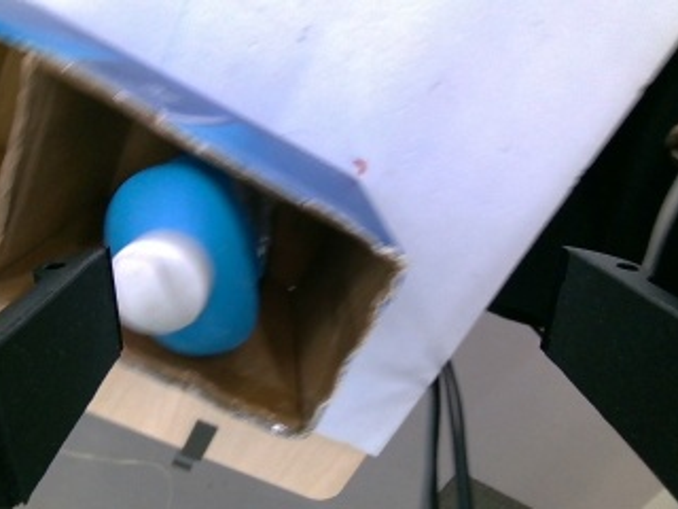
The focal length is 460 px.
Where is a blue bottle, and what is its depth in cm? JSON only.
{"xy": [185, 270], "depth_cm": 14.4}
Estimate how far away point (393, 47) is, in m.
0.301
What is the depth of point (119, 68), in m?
0.214
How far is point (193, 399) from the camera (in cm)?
41.3
